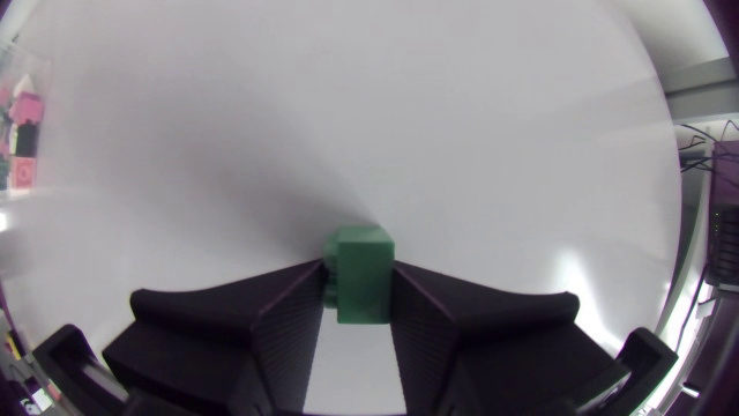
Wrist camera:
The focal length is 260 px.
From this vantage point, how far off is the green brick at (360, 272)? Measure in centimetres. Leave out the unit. 9.0
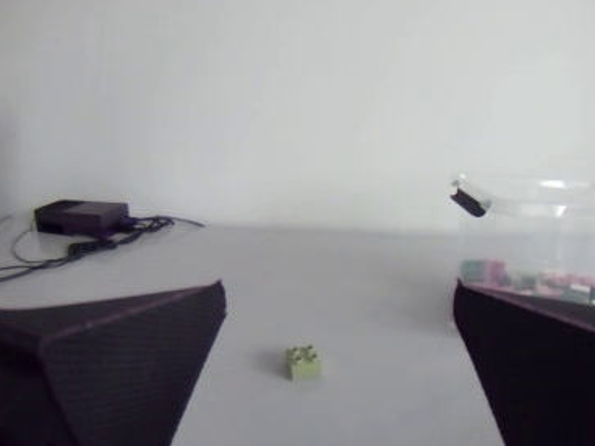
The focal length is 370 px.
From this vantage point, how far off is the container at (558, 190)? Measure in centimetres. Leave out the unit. 47.0
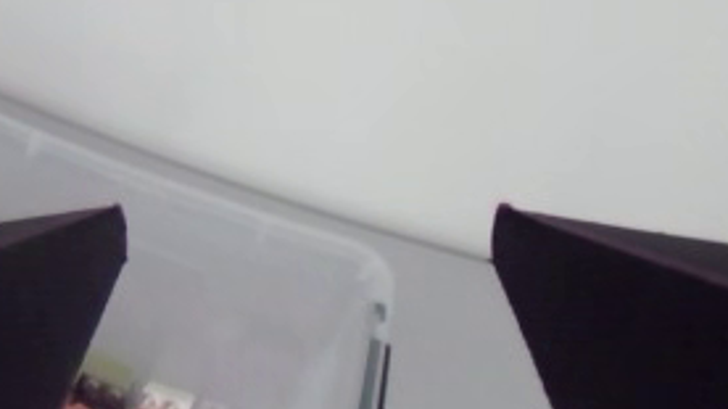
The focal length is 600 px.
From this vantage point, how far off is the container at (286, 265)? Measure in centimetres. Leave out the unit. 32.7
